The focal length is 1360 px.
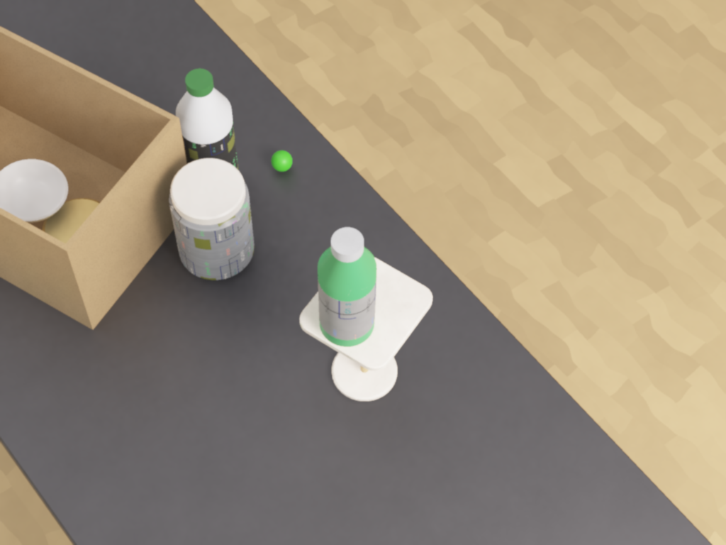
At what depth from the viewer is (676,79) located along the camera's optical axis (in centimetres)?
263.0

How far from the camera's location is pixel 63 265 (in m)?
1.433

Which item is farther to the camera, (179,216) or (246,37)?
(246,37)

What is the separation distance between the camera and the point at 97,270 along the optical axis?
148.1 centimetres

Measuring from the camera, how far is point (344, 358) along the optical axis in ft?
4.981

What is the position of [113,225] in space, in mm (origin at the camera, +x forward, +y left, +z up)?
(1463, 269, 51)

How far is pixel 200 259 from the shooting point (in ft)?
5.032

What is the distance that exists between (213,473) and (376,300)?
0.261 m

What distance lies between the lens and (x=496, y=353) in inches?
60.35

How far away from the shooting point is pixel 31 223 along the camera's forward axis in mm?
1610

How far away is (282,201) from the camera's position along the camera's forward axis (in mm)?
1634

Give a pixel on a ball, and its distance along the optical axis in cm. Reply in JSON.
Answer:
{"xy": [281, 160], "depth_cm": 163.6}

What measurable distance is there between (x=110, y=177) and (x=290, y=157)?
21.8cm

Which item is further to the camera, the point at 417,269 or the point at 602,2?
the point at 602,2

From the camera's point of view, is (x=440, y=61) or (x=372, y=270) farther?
(x=440, y=61)

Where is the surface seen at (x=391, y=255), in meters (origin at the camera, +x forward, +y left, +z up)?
(1.597, -0.034, 0.020)

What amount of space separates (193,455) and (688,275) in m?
1.221

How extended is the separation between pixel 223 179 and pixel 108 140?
196 mm
